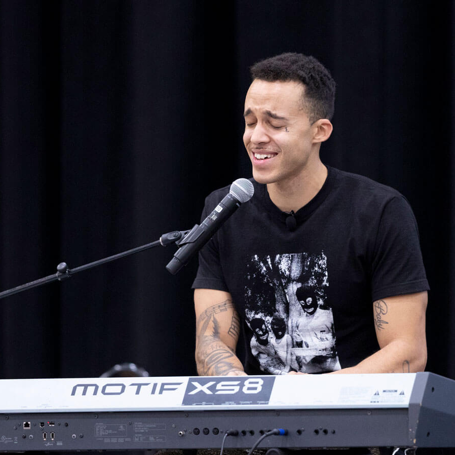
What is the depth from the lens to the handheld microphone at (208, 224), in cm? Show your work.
Edge pixels: (250, 181), (168, 271)
Actual size across the line of sight ≈ 27.5 cm
Size in pixels = √((250 − 168)² + (271 − 181)²) = 122 px
Focal length ≈ 5870 px
Depth = focal length × actual size ÷ size in pixels = 5870 × 27.5 ÷ 122 = 1323.2 cm
